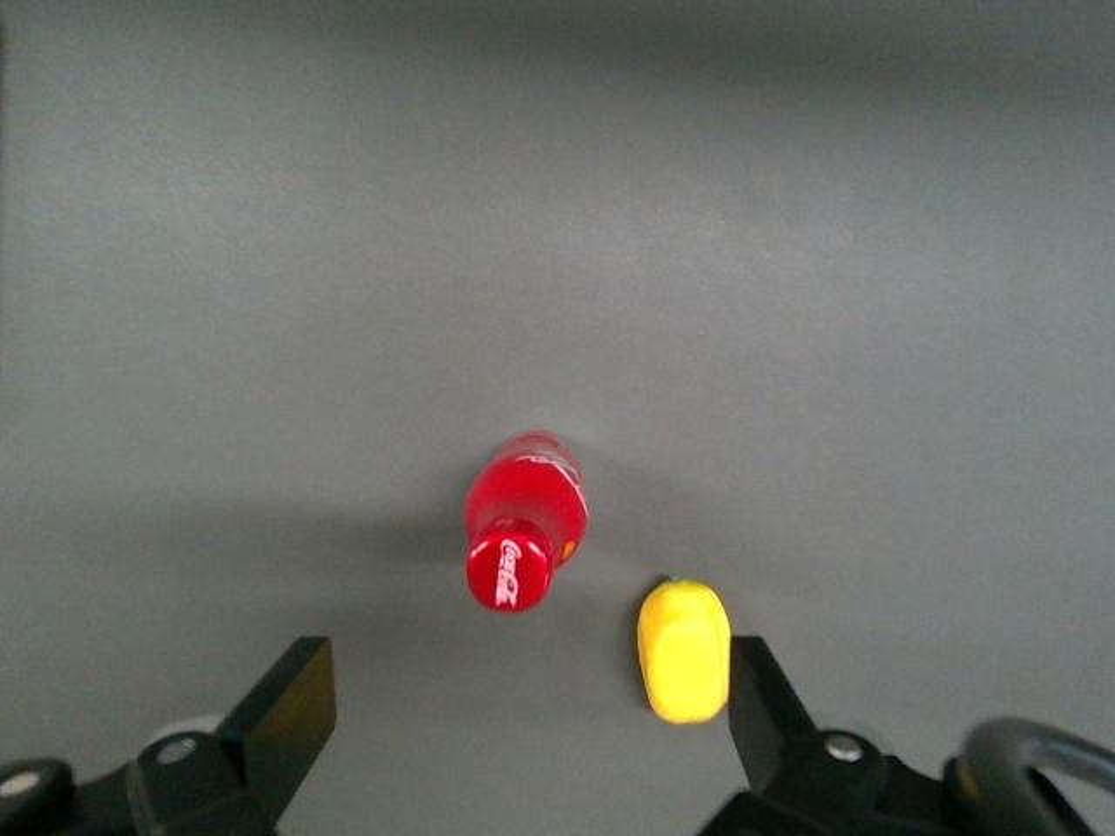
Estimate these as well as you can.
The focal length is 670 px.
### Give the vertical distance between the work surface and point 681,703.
Relative to the work surface, the height of point 681,703 is 43mm.

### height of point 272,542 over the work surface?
Measured up from the work surface, point 272,542 is at 0mm.

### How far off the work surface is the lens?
The camera is 386mm above the work surface.

